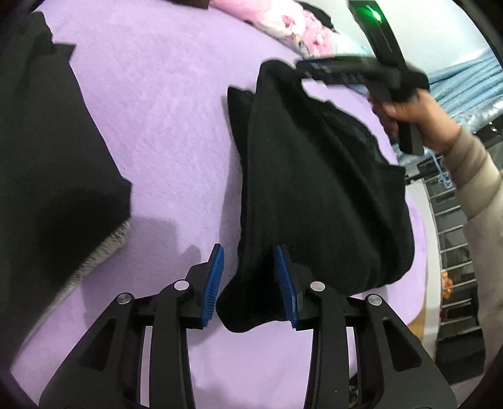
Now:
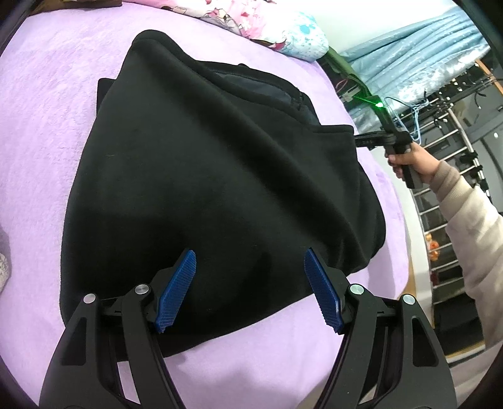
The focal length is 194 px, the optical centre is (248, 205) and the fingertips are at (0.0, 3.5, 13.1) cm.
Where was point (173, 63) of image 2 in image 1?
[300, 97]
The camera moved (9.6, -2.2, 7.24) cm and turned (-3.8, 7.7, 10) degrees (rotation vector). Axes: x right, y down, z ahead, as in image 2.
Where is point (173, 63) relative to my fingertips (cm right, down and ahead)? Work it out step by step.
Same point in image 1: (300, 97)
Lens distortion: too large to triangulate
Depth ≈ 14.1 cm
Right of the camera ≈ -7.3 cm
Down from the camera ≈ -13.9 cm
Offset = (right, down, depth) - fingertips = (-7.3, -13.9, 14.1) - (0.0, 3.5, 13.1) = (-7.3, -17.4, 1.0) cm
Between the fingers? no
